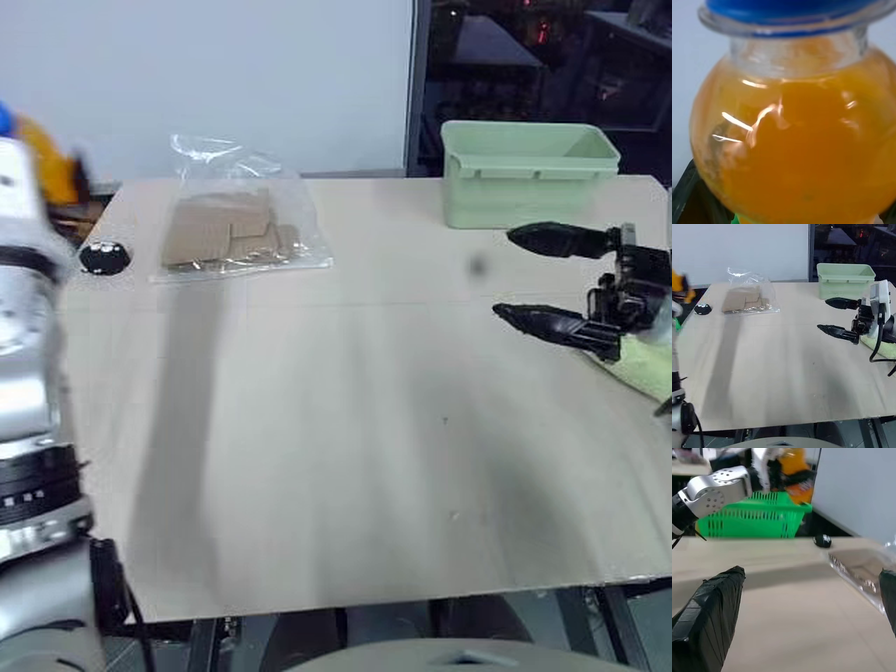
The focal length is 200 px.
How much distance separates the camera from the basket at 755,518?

64.9 cm

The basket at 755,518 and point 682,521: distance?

32.1 cm

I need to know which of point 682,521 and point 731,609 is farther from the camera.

point 682,521

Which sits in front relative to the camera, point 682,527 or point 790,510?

point 682,527

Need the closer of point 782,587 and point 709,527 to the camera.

point 782,587

